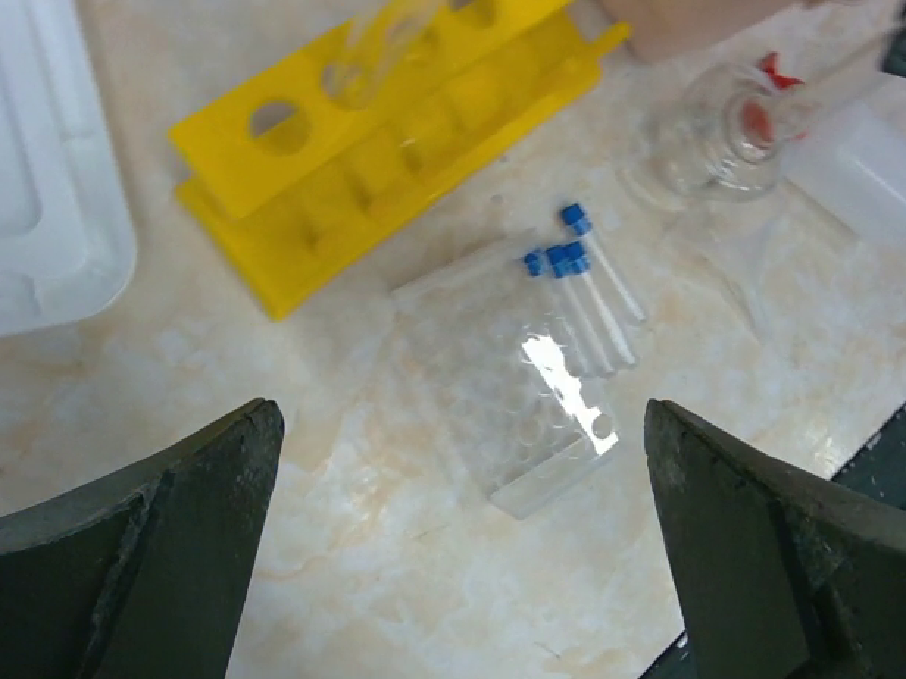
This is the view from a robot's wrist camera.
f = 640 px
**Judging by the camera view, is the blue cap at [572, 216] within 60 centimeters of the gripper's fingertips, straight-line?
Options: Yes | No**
Yes

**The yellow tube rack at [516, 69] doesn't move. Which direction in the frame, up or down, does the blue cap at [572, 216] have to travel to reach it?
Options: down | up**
up

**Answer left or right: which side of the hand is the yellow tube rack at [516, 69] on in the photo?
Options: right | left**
right

